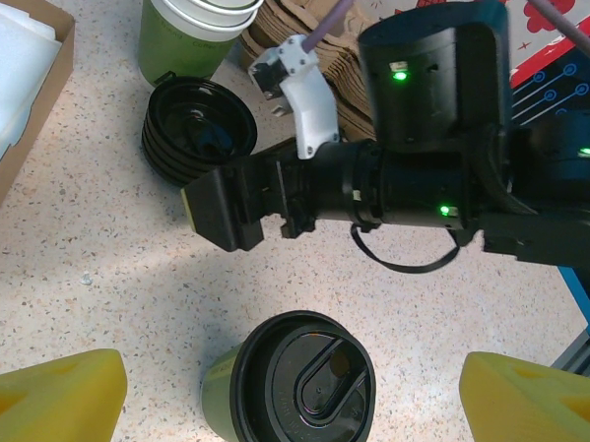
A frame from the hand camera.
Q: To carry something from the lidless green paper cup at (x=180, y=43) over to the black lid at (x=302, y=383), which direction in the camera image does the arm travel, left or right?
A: right
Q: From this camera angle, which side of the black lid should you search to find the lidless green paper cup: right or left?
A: left
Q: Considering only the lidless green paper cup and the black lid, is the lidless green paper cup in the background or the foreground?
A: the background
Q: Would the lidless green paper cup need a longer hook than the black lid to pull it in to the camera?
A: yes
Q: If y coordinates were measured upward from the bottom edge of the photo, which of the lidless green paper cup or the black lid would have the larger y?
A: the lidless green paper cup
